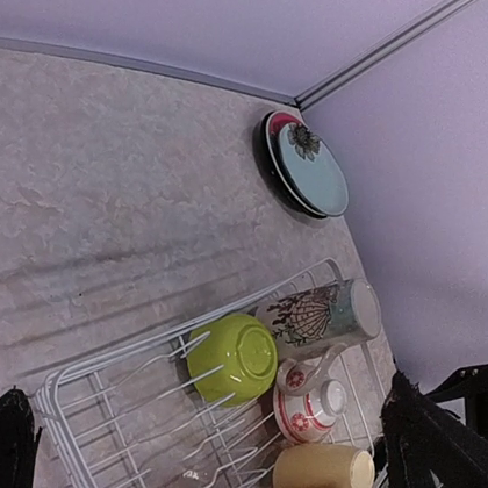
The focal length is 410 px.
Which image direction, right or left, takes a centred tool away from the rack near (127,421)? -> right
Should someone push the pale yellow mug leftward, as the camera sees it, to bring it within the gripper's reach? -> yes
